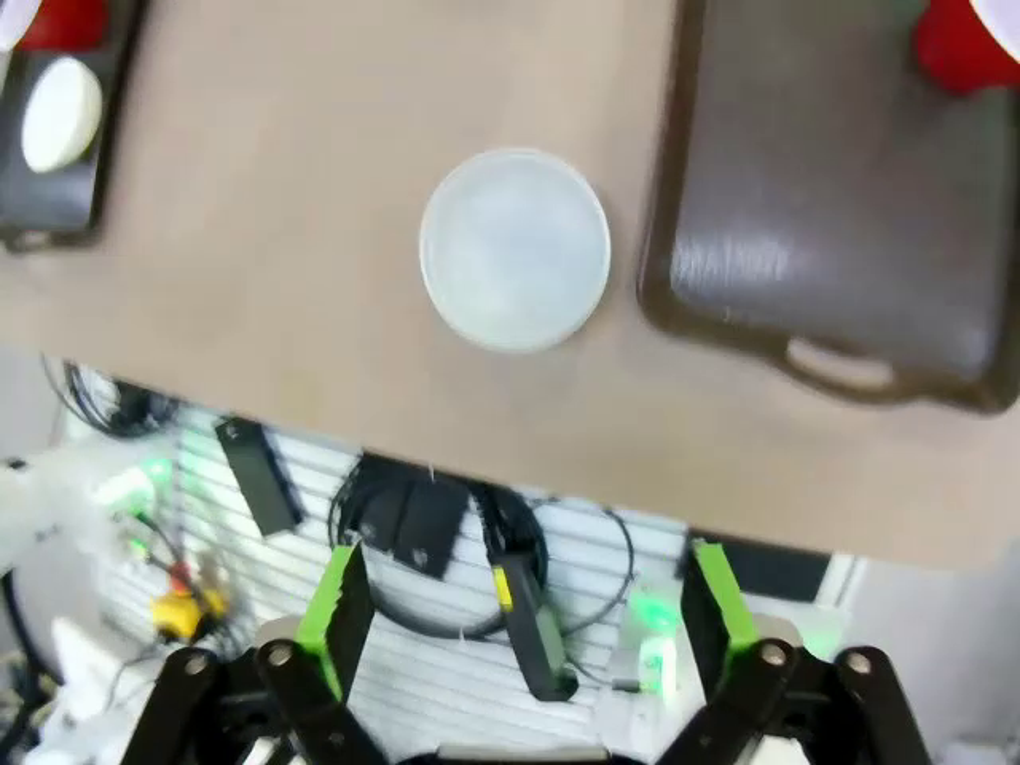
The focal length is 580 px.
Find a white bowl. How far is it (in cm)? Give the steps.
Location: (515, 230)
Endpoints: (514, 150), (514, 351)
Apparent size = 351 − 150 = 201 px
True size ≈ 12.0 cm
Distance from the camera = focal length × true size / apparent size = 580 × 12.0 / 201 = 34.6 cm
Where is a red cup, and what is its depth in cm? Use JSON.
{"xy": [947, 47], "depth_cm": 23.7}
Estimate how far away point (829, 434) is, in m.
0.351
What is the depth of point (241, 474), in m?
0.619
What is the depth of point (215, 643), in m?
0.669
